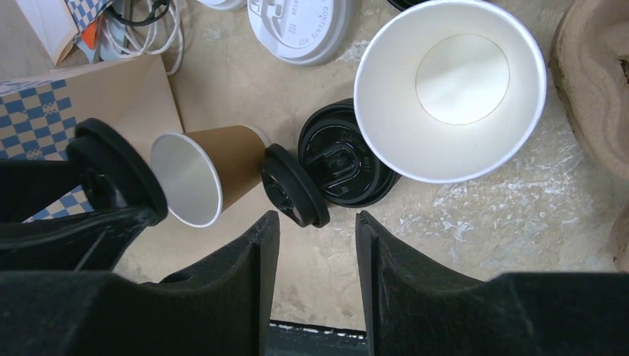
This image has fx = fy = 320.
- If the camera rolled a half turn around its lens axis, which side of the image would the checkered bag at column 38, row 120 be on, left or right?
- Right
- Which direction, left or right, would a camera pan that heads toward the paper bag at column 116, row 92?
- Left
